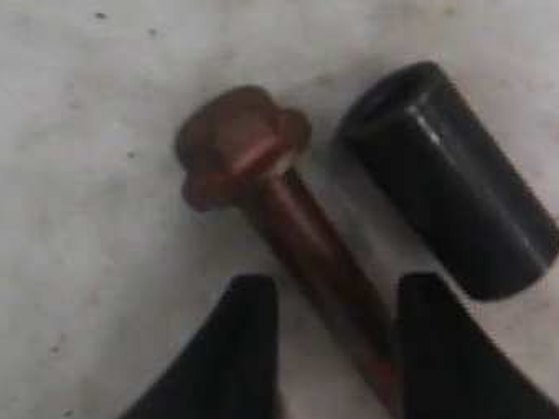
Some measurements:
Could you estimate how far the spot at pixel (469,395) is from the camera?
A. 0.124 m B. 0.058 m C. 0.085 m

C

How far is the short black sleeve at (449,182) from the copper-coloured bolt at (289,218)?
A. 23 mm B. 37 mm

A

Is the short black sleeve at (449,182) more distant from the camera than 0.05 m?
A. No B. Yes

B

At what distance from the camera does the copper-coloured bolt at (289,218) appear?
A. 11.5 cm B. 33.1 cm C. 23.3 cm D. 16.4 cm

A

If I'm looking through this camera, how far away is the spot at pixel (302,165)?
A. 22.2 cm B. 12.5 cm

B

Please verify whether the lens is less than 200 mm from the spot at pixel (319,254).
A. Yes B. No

A

